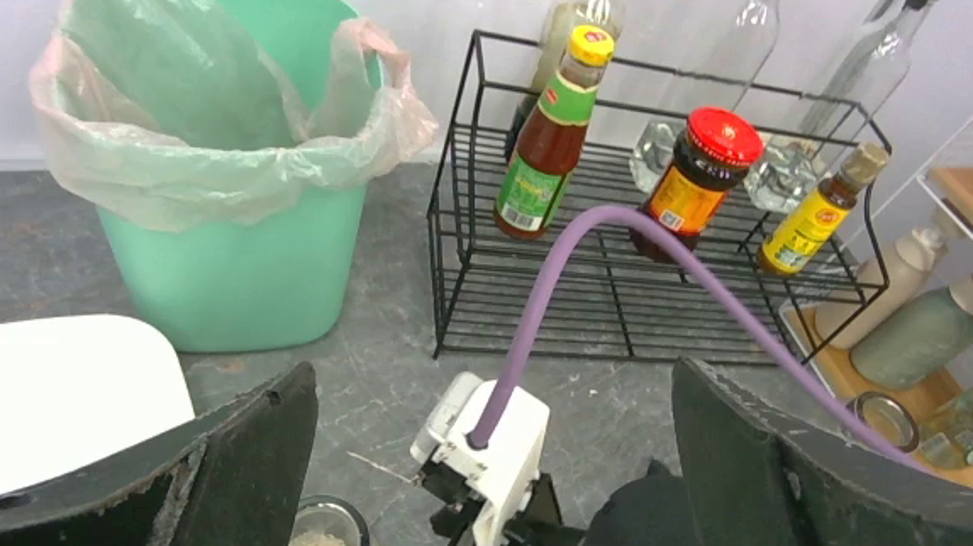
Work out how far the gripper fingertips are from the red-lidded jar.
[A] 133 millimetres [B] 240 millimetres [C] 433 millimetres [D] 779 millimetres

C

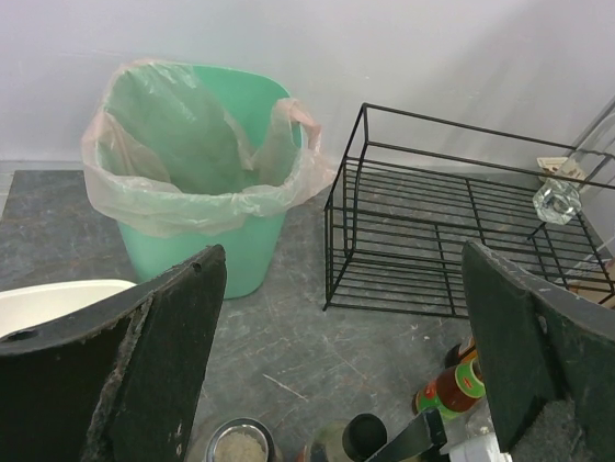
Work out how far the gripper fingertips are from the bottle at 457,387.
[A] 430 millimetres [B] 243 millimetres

A

